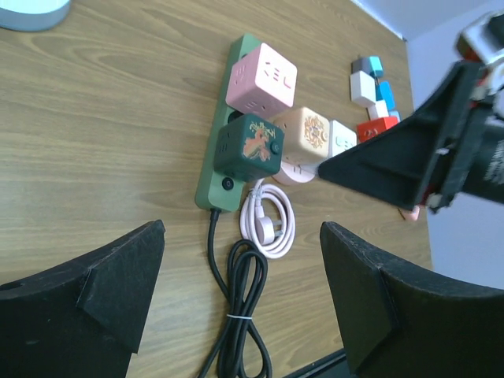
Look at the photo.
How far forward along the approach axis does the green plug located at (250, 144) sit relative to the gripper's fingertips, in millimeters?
Moving straight along its axis, the tool tip reaches the level of the green plug located at (250, 144) after 156 mm.
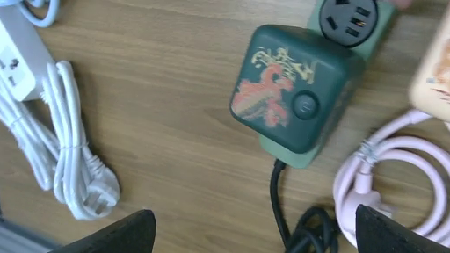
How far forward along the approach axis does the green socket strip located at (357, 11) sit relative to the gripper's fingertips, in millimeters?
Moving straight along its axis, the tool tip reaches the level of the green socket strip located at (357, 11) after 129 mm.
